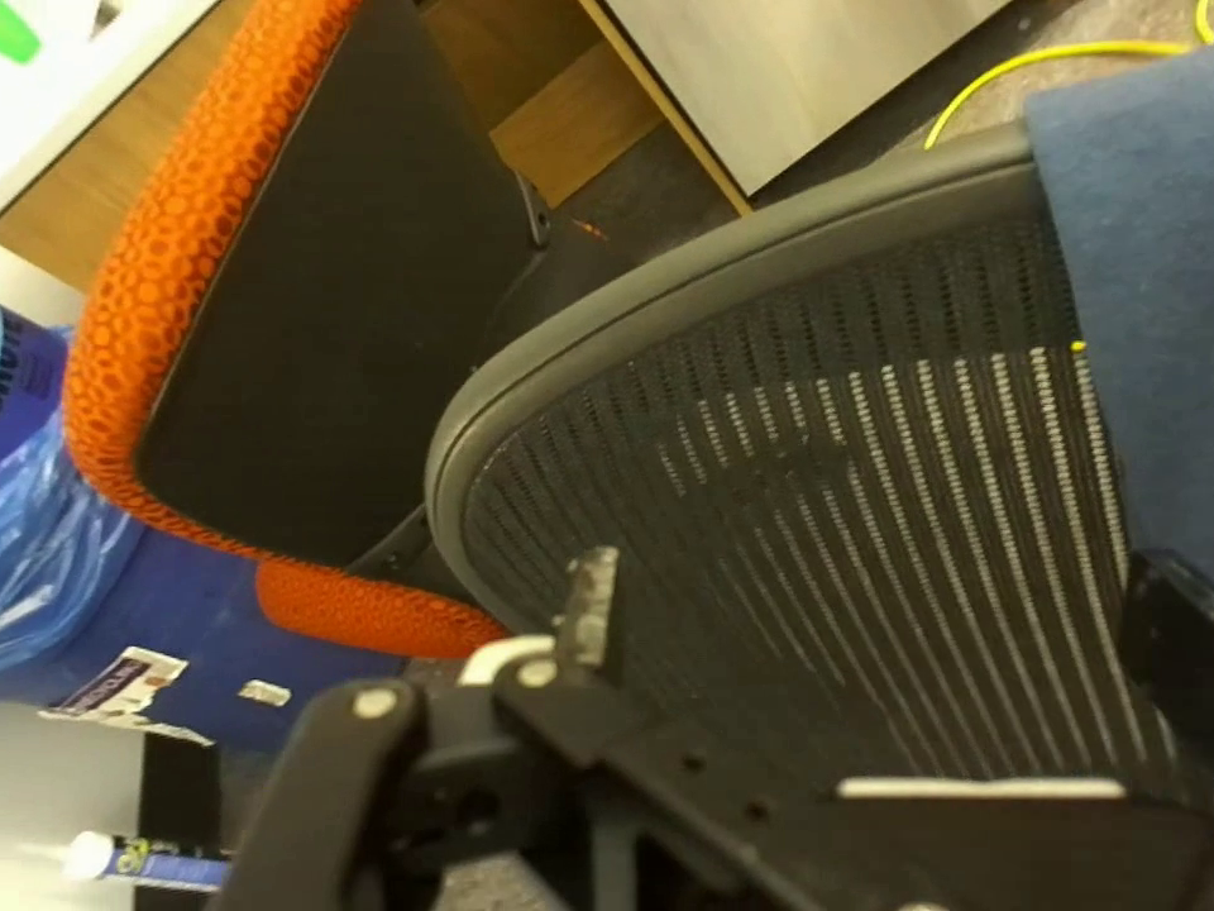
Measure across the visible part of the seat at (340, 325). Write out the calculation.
Actual span ≈ 44.1 cm
Edge pixels: (262, 558), (434, 50)
Apparent span = √((434 − 262)² + (558 − 50)²) = 536 px
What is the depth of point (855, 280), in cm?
25.5
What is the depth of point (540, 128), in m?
1.87
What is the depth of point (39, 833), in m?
1.42
